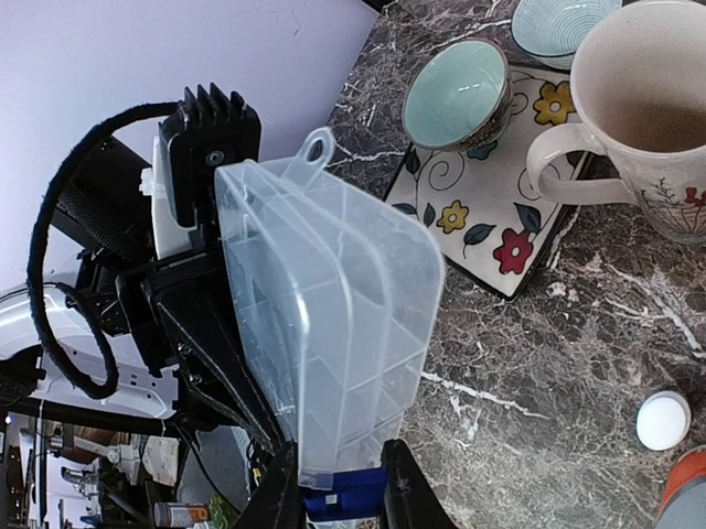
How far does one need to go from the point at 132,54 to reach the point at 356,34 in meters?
0.420

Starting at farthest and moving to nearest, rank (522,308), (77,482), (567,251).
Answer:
(77,482)
(522,308)
(567,251)

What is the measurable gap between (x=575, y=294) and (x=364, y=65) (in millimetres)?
518

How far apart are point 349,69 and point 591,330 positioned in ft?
2.097

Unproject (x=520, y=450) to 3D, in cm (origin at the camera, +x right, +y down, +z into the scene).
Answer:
(13.7, 14.3, 24.6)

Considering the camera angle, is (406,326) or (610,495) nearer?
(406,326)

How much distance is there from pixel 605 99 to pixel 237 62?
590 mm

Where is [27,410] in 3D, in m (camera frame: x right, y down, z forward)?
(-0.648, 0.298, 0.548)

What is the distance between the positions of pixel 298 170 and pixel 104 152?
165 mm

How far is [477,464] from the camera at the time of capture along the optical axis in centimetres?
27.0

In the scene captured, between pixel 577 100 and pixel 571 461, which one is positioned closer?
pixel 577 100

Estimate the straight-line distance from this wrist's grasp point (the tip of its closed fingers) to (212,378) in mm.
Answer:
94

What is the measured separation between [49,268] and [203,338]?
60.0 centimetres

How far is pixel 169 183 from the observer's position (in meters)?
0.129

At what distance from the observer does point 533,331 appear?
268mm

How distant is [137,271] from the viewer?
0.162 meters

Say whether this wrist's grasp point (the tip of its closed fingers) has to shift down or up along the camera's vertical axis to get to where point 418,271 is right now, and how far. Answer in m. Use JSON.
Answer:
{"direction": "up", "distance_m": 0.051}

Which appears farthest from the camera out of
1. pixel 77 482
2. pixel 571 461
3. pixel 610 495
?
pixel 77 482

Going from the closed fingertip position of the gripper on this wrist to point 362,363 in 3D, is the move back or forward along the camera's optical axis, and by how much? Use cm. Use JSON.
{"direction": "back", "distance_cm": 2.6}

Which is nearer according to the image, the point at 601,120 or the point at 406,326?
the point at 406,326

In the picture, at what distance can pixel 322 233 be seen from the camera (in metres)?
0.066

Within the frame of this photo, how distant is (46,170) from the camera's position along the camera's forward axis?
47.7 centimetres

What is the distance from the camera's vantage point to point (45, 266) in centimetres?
52.1

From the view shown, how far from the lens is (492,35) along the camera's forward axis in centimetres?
36.8

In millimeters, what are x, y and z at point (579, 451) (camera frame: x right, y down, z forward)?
(168, 132, 209)

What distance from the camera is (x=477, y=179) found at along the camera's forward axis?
34.0 cm

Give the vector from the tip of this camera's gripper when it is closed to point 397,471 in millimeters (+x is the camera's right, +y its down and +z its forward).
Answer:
(12, -6, -19)
